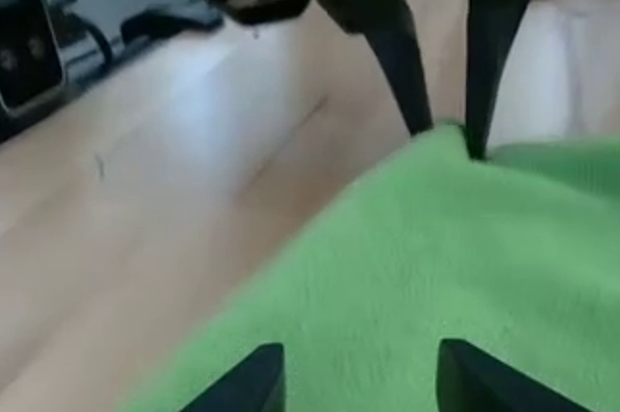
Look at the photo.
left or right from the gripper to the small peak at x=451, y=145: Right.
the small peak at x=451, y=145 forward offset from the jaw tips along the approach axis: 13.1 cm.
